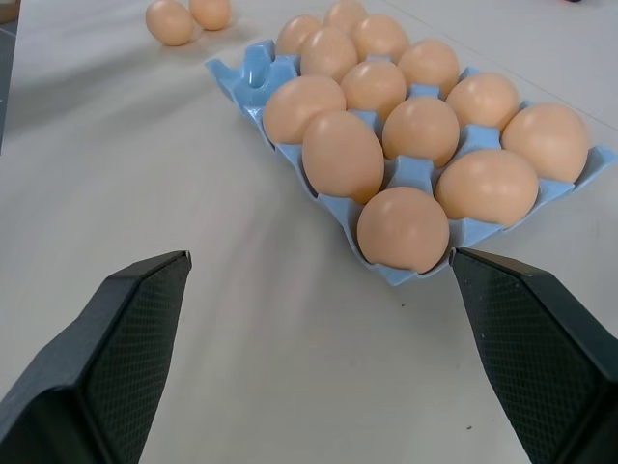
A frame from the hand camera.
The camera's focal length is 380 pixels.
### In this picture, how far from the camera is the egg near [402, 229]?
15.9 cm

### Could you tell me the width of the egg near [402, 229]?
3.9 cm

